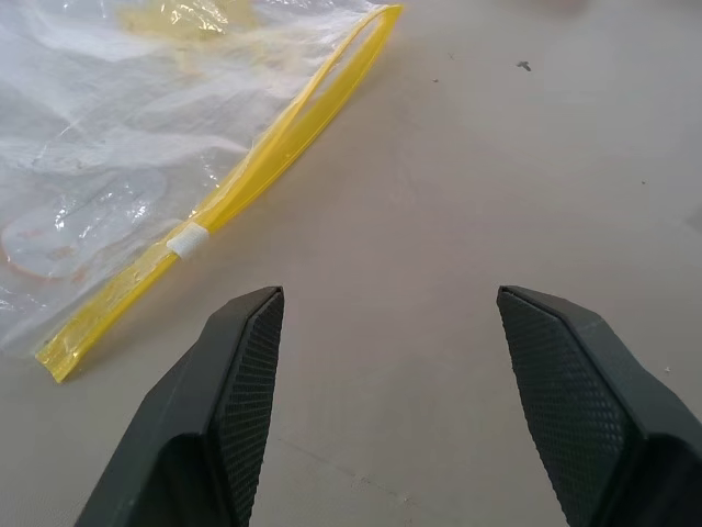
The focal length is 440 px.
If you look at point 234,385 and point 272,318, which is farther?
point 272,318

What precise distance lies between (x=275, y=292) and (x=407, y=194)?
0.10 meters

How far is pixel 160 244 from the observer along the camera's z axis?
5.43 inches

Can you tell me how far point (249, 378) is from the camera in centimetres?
7.3

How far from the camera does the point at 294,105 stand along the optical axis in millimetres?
166

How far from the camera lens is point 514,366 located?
97 mm

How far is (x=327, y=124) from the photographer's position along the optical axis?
0.19 meters

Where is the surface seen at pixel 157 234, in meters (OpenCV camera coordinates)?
(-0.065, -0.011, 0.145)

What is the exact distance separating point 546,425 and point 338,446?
0.210 ft

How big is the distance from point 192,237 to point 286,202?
4.3 cm

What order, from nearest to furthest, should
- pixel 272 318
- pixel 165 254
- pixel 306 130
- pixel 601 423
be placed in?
1. pixel 601 423
2. pixel 272 318
3. pixel 165 254
4. pixel 306 130

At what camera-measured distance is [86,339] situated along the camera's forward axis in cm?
12.9

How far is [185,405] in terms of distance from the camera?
6.1 cm

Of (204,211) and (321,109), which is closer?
(204,211)

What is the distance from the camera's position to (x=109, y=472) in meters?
0.06

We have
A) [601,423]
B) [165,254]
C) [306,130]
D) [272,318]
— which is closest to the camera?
[601,423]

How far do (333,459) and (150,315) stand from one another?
0.07 metres

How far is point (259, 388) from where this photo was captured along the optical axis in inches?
3.07

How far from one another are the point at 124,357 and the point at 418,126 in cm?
14.9

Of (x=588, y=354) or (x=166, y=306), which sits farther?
(x=166, y=306)

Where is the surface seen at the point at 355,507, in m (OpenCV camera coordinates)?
(0.001, 0.065, 0.117)

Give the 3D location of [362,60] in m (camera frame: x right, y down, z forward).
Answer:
(0.004, -0.094, 0.195)

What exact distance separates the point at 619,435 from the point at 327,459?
8.3 centimetres
